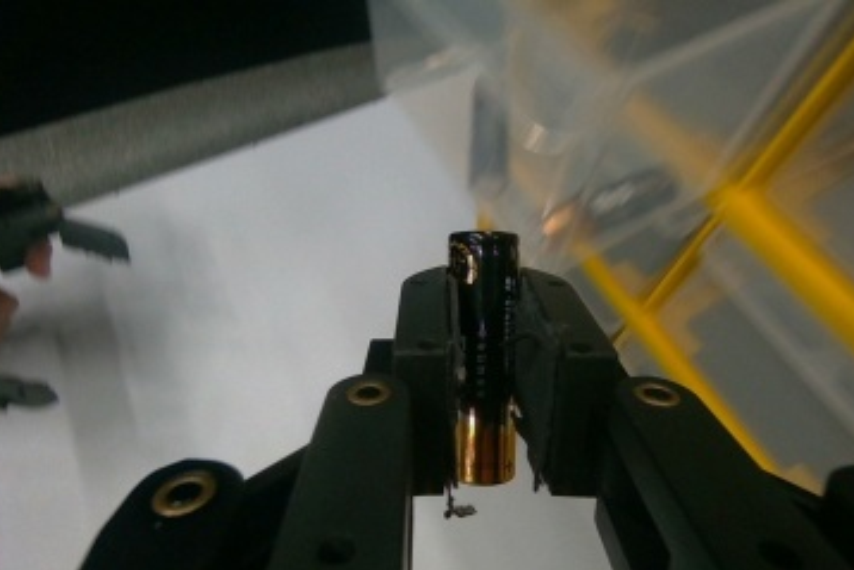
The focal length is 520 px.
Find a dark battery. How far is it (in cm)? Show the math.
Location: (483, 251)
Opposite edges: (484, 232), (484, 482)
Apparent size = 482 - 232 = 250 px
Real size ≈ 4.5 cm
Distance = focal length × real size / apparent size = 520 × 4.5 / 250 = 9.4 cm
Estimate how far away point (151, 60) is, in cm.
120.7
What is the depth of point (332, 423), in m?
0.065
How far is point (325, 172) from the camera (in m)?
0.472
